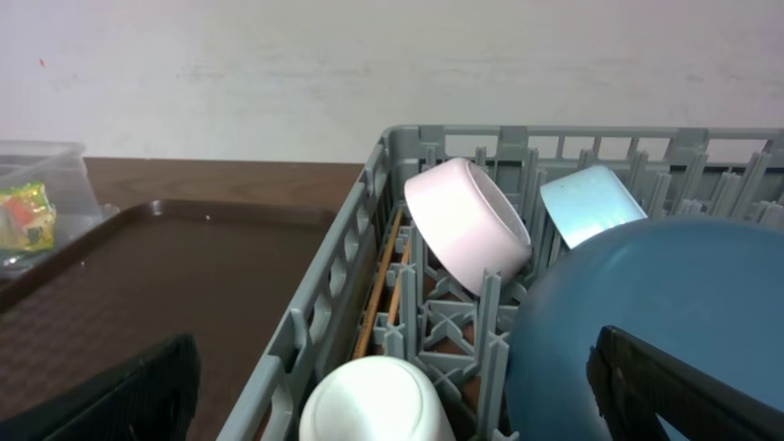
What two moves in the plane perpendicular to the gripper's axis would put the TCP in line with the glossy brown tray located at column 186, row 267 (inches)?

8.3 to the left / 5.7 down

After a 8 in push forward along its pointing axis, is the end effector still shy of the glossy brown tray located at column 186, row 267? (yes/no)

Yes

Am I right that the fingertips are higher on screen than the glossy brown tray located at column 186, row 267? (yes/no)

No

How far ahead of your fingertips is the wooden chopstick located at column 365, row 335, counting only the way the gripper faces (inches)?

6.6

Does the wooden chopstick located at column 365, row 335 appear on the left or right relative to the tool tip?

left

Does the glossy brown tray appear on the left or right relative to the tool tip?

left

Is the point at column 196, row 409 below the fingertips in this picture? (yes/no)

Yes

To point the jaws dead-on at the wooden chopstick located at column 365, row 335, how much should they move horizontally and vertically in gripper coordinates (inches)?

0.7 to the left / 5.3 down

